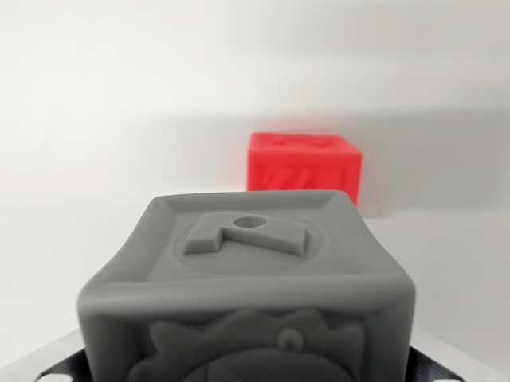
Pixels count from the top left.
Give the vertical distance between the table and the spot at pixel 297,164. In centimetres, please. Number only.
5.0
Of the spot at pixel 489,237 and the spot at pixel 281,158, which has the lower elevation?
spot at pixel 489,237
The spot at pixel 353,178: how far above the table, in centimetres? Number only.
5.1
